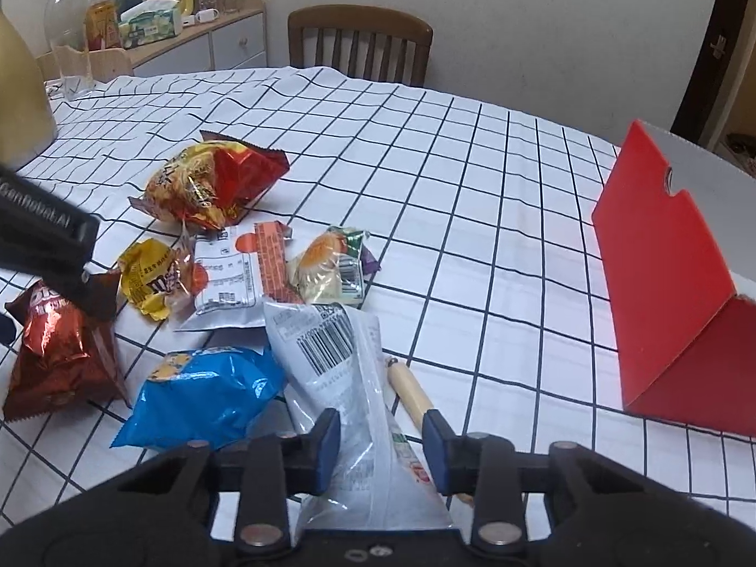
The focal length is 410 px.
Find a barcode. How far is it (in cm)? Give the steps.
Location: (328, 343)
Edge pixels: (307, 358), (351, 330)
Apparent span = √((351 − 307)² + (358 − 330)²) = 52 px
True span ≈ 2.5 cm
Depth = focal length × true span / apparent span = 410 × 2.5 / 52 = 19.7 cm
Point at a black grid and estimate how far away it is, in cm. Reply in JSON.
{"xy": [473, 198], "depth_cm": 33.2}
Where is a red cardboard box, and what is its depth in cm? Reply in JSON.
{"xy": [716, 275], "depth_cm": 14.4}
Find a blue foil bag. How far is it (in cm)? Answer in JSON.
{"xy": [207, 395], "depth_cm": 15.9}
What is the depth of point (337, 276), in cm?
22.1
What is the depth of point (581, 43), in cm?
83.2
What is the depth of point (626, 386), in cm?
21.6
